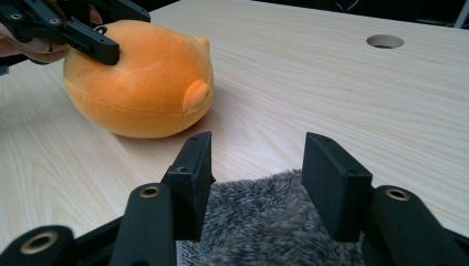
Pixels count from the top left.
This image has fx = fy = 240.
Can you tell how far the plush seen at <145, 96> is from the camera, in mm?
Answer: About 204 mm.
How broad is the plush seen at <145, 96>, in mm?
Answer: I'd put it at 136 mm.
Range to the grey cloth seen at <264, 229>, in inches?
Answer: It's roughly 4.9 in from the lens.
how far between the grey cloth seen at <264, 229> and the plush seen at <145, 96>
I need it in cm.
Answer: It's about 14.5 cm.
